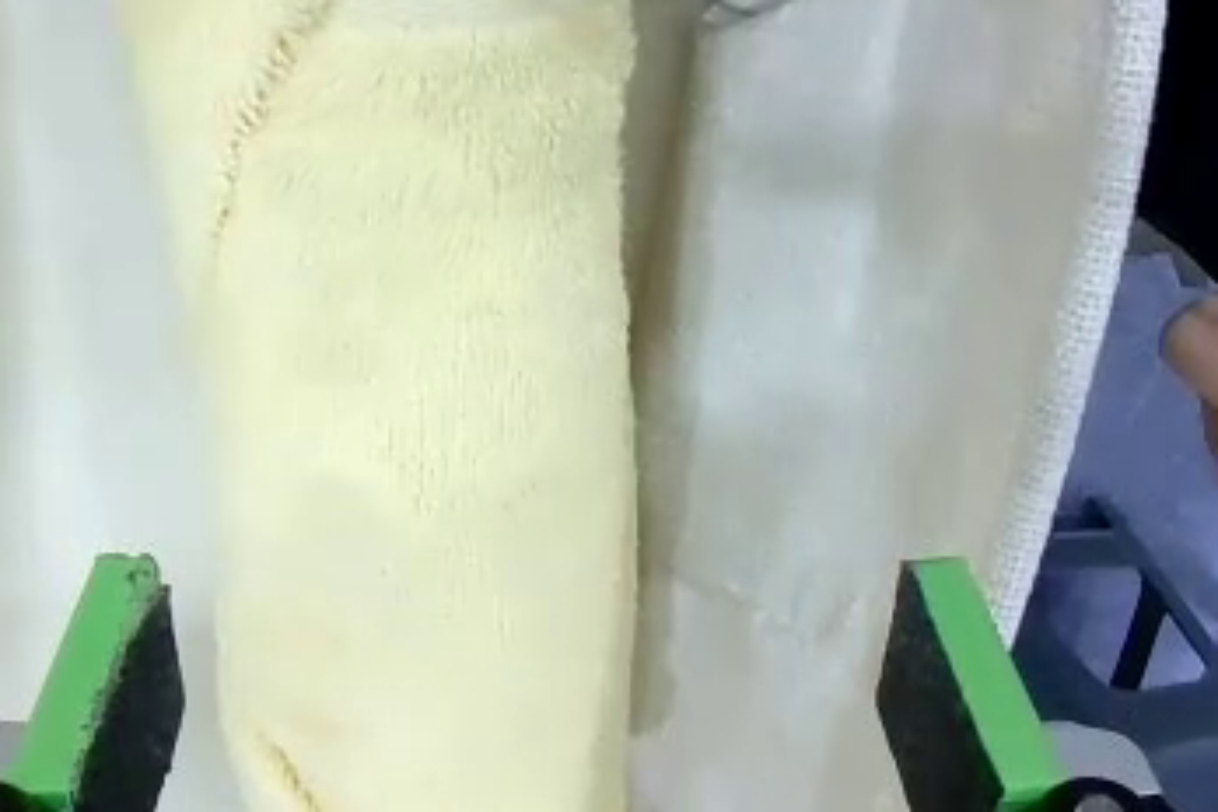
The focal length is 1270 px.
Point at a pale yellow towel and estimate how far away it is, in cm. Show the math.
Position in the image: (414, 330)
Edges: (204, 373), (627, 346)
Apparent span = √((627 − 204)² + (373 − 346)²) = 424 px
Actual span ≈ 6.7 cm
Depth = focal length × actual span / apparent span = 1270 × 6.7 / 424 = 20.1 cm
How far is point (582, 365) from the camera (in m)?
0.19
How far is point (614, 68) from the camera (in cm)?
18.3
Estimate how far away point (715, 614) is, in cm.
24.4
